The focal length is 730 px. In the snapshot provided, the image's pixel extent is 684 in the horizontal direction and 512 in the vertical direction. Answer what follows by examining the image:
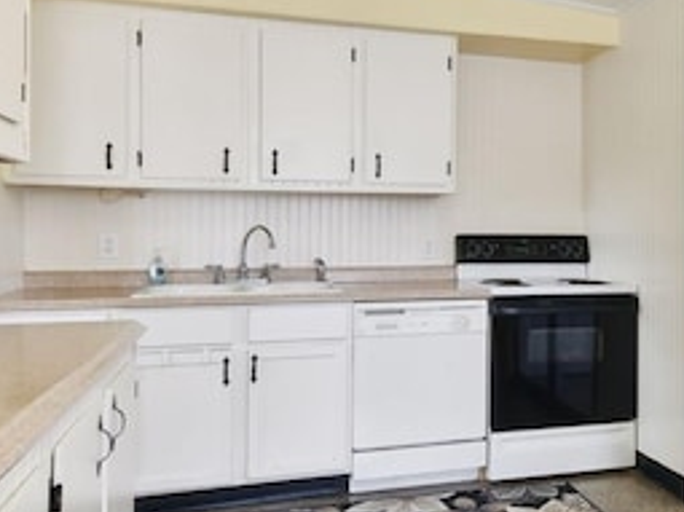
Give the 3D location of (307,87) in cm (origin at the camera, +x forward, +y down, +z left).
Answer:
(357, -80, 13)

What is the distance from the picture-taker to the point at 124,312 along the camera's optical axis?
3188 millimetres

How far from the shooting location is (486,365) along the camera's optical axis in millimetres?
3417

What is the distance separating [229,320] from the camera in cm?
327

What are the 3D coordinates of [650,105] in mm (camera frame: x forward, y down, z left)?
(3287, -732, -1500)

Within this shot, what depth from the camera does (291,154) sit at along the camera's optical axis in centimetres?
357

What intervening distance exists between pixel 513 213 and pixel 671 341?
1245 mm

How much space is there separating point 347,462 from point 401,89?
179 centimetres

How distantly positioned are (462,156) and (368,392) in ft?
4.76

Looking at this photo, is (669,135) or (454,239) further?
(454,239)

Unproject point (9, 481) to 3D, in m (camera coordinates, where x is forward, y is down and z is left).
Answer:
(1.13, 0.31, 0.43)

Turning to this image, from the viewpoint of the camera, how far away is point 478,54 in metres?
3.99

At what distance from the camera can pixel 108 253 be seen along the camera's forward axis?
3.81 m

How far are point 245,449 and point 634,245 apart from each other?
6.76ft

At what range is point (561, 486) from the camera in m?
3.31

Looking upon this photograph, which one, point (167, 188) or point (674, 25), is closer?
point (674, 25)

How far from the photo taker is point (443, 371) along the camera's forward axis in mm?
3389

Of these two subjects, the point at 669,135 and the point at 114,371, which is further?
the point at 669,135

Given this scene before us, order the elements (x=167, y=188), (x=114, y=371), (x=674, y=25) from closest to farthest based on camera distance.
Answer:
(x=114, y=371)
(x=674, y=25)
(x=167, y=188)

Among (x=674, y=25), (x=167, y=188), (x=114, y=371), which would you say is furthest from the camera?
(x=167, y=188)

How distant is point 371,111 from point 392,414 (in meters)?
1.45

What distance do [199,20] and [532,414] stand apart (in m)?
2.40

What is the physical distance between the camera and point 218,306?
10.7ft
